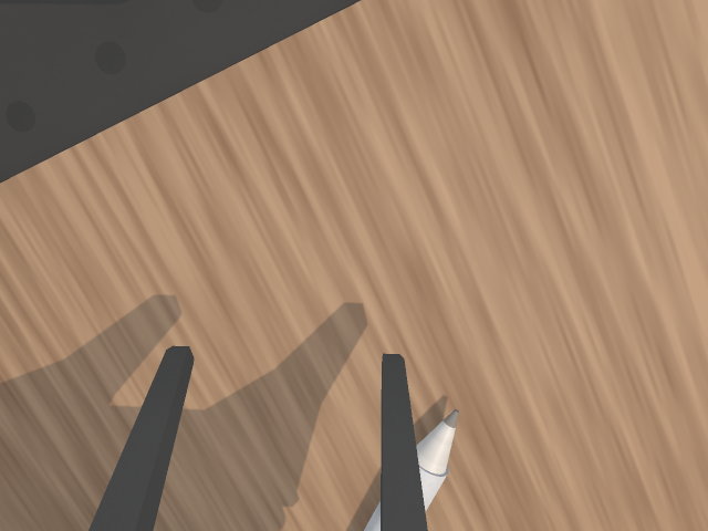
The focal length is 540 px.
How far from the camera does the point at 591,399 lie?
152 millimetres

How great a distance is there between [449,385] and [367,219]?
0.05 meters

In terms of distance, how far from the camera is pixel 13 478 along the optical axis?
166 mm

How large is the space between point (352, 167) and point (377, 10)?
3.7cm

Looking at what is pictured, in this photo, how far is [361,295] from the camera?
0.15 meters

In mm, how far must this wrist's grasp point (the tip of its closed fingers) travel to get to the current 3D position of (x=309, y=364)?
25

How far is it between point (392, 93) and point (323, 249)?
1.70 inches

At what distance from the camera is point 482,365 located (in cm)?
15.1

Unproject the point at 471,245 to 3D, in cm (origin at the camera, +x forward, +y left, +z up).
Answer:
(14.2, -3.1, 0.5)

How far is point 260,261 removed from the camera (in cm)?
14.5

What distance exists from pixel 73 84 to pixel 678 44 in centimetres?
14.8

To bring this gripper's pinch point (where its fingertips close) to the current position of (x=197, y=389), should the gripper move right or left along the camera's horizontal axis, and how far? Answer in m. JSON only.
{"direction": "left", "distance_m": 0.029}

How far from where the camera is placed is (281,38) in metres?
0.13

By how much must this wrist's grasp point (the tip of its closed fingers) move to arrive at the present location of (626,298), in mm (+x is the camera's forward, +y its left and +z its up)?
(16, -89, 13)

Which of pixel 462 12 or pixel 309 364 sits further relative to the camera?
pixel 309 364

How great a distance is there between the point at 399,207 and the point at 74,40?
0.09 metres

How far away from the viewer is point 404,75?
5.19 inches

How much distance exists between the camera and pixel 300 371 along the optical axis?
0.15m

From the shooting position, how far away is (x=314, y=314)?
149 mm

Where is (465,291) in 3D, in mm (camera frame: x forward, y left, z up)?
(145, -30, -7)

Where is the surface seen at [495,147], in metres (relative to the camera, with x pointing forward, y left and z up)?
(0.135, -0.035, 0.029)

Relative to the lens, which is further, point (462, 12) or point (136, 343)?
point (136, 343)
